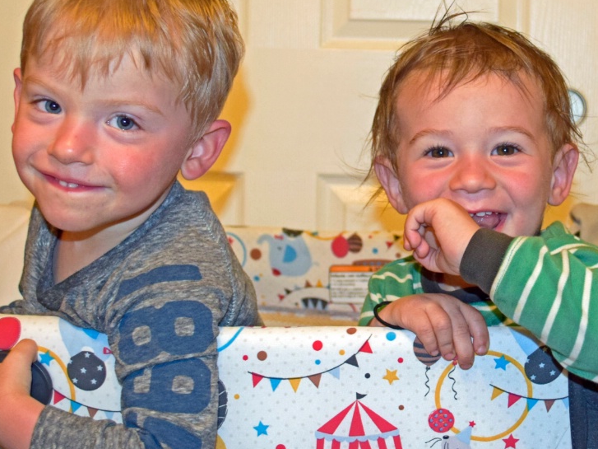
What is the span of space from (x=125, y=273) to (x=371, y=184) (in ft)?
2.91

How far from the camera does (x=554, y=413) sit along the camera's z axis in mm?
547

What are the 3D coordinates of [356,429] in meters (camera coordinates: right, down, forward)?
(0.04, 0.14, 0.54)

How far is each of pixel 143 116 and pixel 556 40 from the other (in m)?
0.96

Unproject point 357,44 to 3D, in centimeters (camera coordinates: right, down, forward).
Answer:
(10, -32, 145)

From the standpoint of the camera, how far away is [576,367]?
53cm

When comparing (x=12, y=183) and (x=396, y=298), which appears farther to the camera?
(x=12, y=183)

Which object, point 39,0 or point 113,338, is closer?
point 113,338

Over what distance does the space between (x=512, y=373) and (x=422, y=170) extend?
0.89 feet

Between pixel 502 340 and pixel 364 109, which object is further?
pixel 364 109

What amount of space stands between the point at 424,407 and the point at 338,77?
99 cm

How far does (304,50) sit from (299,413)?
39.5 inches

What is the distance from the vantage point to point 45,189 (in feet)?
2.17

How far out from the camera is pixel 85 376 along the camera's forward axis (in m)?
0.55

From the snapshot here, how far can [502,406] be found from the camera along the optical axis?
0.54 metres

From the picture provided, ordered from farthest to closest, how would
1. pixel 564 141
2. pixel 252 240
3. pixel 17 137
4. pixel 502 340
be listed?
pixel 252 240 → pixel 564 141 → pixel 17 137 → pixel 502 340

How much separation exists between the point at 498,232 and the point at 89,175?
1.06ft

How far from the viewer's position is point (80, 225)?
672 mm

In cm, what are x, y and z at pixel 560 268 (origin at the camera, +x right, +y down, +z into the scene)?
(18, 3, 56)

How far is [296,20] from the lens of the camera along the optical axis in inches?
56.8

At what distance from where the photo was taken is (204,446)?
530 mm

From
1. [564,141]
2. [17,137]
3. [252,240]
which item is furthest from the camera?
[252,240]

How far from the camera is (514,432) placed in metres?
0.54
